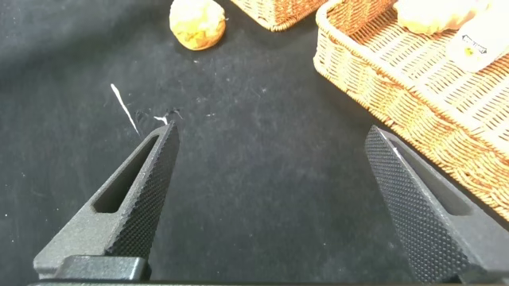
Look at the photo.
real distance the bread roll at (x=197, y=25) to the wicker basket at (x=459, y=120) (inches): 12
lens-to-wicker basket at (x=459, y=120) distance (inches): 8
